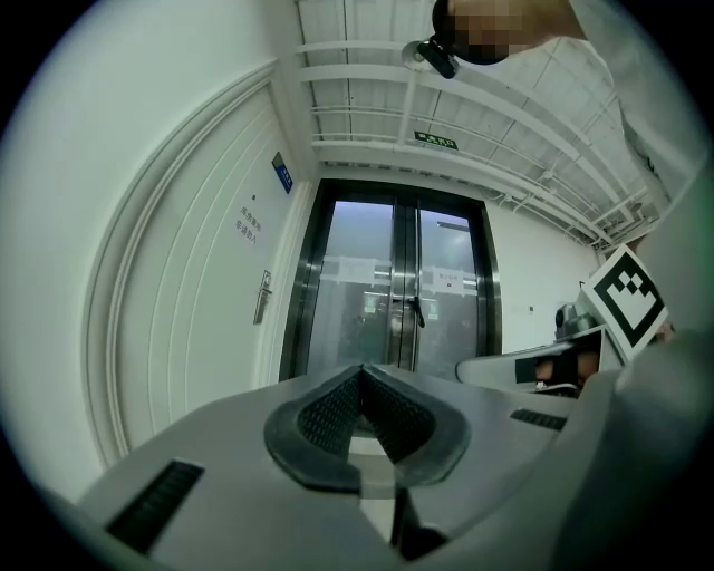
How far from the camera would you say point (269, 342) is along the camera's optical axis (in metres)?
0.99

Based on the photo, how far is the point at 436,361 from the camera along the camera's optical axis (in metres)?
1.26

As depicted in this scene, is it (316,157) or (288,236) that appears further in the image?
(316,157)

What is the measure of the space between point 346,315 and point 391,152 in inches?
58.98

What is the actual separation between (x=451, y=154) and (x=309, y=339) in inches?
80.02

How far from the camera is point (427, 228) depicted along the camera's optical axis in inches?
61.75

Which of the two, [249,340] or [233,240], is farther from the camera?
[249,340]

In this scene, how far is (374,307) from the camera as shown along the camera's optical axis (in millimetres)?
1399

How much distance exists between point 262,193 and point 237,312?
665mm

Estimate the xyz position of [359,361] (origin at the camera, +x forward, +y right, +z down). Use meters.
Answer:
(1.295, 0.031, 0.626)

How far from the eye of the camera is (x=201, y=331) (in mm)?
518

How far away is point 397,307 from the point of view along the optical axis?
1.38m

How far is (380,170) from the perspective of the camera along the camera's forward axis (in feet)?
5.41

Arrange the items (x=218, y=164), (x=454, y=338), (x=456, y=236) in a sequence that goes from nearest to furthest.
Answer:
1. (x=218, y=164)
2. (x=454, y=338)
3. (x=456, y=236)

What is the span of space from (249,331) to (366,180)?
1734 mm

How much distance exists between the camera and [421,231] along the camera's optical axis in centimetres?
154.2

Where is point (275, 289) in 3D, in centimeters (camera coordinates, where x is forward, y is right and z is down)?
(106.4, -54.1, 3.0)
